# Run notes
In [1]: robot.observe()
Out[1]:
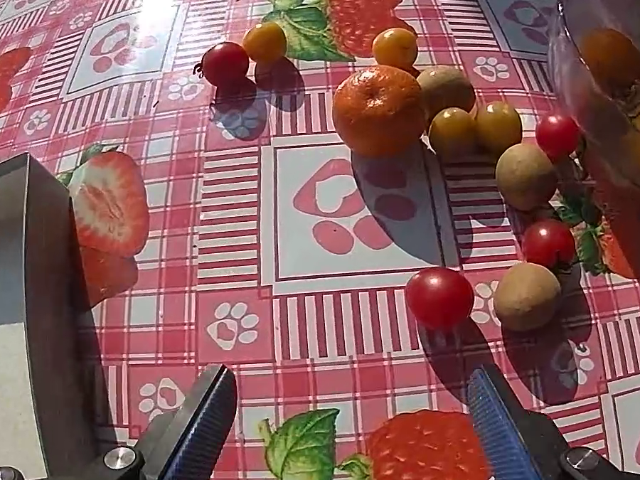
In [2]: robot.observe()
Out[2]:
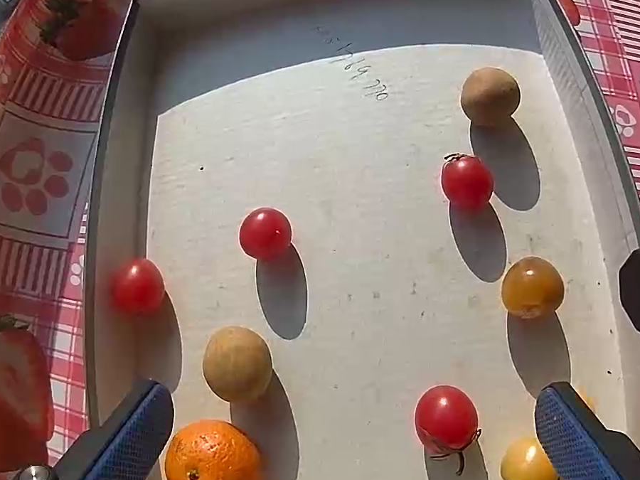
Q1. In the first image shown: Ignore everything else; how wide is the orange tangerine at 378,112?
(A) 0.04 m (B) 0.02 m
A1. A

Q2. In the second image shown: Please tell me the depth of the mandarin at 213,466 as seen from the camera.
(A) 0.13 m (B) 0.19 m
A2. A

